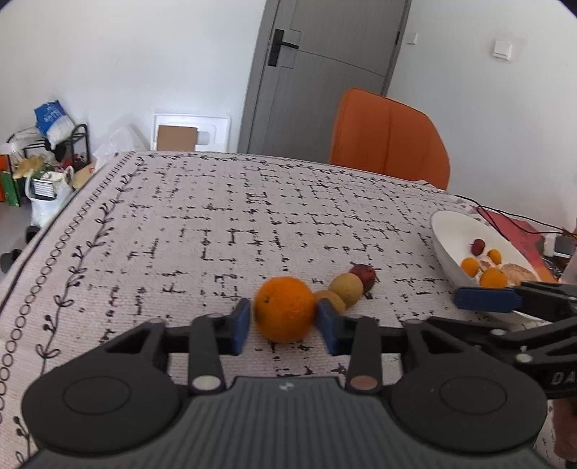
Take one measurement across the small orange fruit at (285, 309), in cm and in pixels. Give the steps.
Real span: about 3.9 cm
Edge pixels: (285, 276), (285, 342)
Span in the image = 342 - 276 = 66 px
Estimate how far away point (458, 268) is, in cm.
21.8
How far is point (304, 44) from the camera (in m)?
1.26
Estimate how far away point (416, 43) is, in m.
1.16
